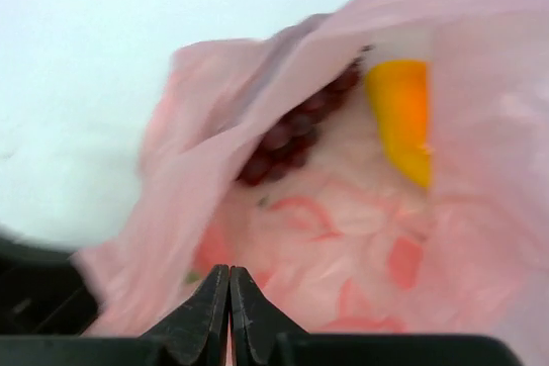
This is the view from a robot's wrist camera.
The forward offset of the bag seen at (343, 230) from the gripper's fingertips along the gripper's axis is 11.4 cm.
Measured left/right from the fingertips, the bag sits 8.8 cm to the right.
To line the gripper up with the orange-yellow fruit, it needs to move 13.5 cm to the right.
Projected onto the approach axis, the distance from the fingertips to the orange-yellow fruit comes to 18.0 cm.
